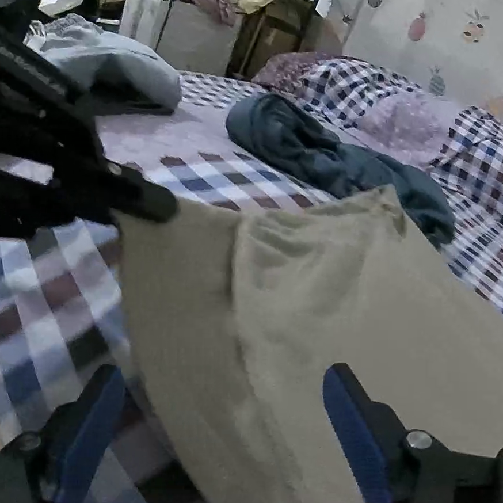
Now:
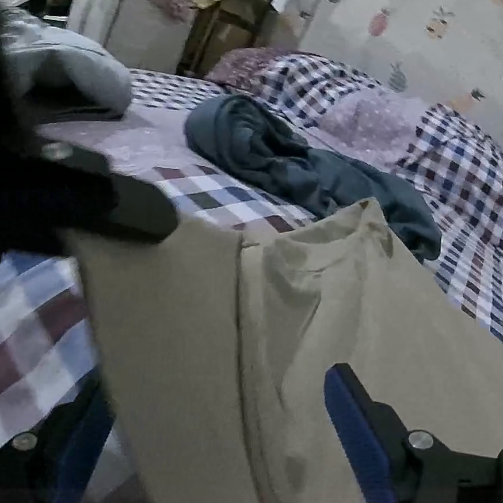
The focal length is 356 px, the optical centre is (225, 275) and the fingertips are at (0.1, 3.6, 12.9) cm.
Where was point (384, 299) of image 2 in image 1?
[393, 272]
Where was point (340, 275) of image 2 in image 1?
[351, 246]
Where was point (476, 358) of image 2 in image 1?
[485, 337]
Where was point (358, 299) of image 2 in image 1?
[365, 268]
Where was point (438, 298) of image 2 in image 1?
[450, 278]
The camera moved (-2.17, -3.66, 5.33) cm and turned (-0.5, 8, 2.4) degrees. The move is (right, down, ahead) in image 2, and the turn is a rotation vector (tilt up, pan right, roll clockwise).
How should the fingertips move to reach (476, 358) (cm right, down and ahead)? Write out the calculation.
Same point in image 1: (485, 337)
Lens distortion: too large to triangulate
Depth by eye: about 23.7 cm
Right of the camera: about 21.0 cm
Down from the camera: about 6.9 cm
Offset = (right, down, depth) - fingertips = (21.0, 6.9, 23.7) - (0.1, 3.6, 12.9) = (20.9, 3.3, 10.8) cm
Would the fingertips close on that exact spot? no
